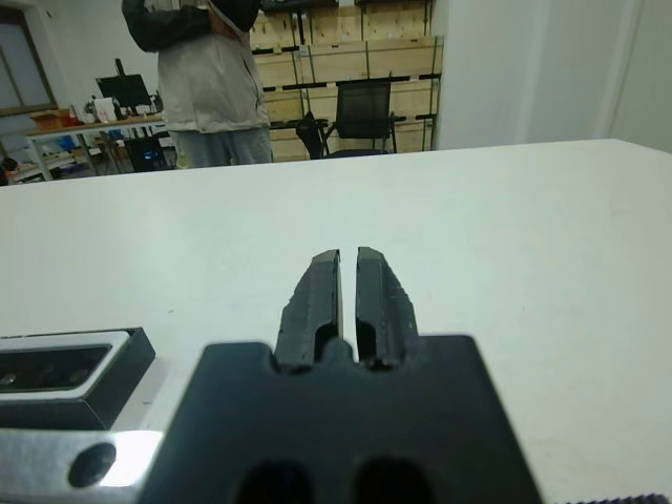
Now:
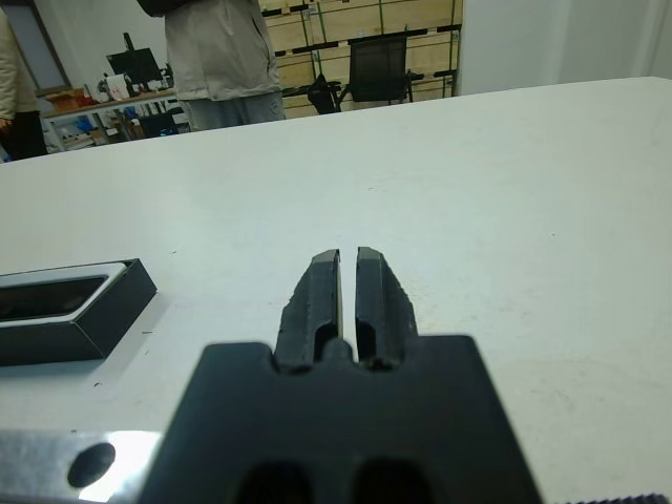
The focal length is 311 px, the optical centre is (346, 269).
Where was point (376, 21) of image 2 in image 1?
[362, 66]
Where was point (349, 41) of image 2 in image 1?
[336, 83]
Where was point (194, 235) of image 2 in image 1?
[191, 291]
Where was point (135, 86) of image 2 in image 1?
[123, 109]
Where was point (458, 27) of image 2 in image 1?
[438, 76]
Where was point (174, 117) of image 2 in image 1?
[160, 140]
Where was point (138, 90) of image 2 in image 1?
[125, 114]
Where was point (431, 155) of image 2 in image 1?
[416, 214]
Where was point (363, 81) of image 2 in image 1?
[349, 120]
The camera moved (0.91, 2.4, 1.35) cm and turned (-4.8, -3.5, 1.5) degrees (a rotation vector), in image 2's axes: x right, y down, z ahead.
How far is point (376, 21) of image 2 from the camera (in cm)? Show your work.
Same point in image 1: (362, 66)
Lens distortion: small
Without the rotation = (362, 66) rotated by (4.8, 3.5, -1.5) degrees = (377, 25)
Parallax in y = 25 - 21 = 4 px, too small to triangulate
Depth by eye: about 221.5 cm
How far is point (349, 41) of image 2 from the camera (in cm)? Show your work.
Same point in image 1: (336, 83)
Lens distortion: small
Without the rotation = (336, 83) rotated by (4.8, 3.5, -1.5) degrees = (349, 46)
Parallax in y = 46 - 41 = 5 px, too small to triangulate
Depth by eye: about 228.3 cm
